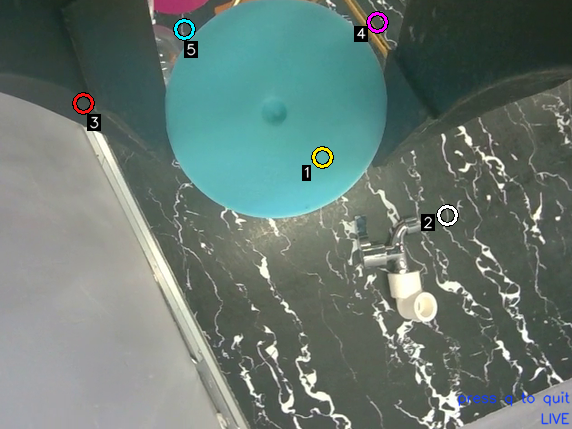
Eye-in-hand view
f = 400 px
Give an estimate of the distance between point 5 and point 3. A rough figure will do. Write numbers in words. four hundred seventy millimetres
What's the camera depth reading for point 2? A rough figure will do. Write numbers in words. five hundred ten millimetres
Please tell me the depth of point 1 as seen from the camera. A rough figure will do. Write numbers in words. one hundred twenty-eight millimetres
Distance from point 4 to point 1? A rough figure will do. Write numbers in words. four hundred forty-four millimetres
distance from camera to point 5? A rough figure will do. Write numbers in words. four hundred ninety-one millimetres
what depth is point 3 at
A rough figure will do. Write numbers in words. eighty-one millimetres
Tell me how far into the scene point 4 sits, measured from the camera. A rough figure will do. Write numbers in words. four hundred ninety-seven millimetres
